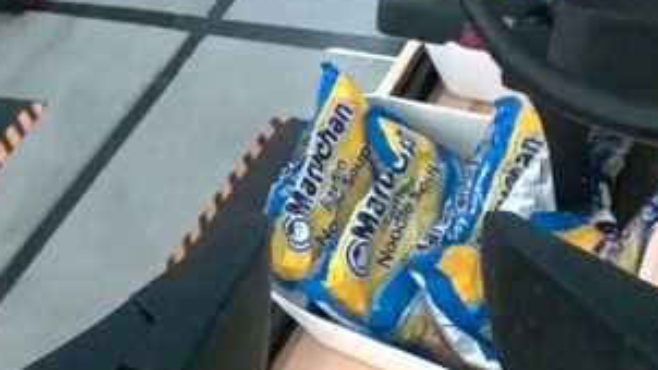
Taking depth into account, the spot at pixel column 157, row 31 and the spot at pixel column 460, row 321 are 2309mm apart.
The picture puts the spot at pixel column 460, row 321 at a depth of 340mm.
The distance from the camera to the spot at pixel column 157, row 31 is 2462mm.
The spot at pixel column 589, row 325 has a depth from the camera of 74mm.
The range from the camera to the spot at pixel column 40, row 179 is 2157mm.
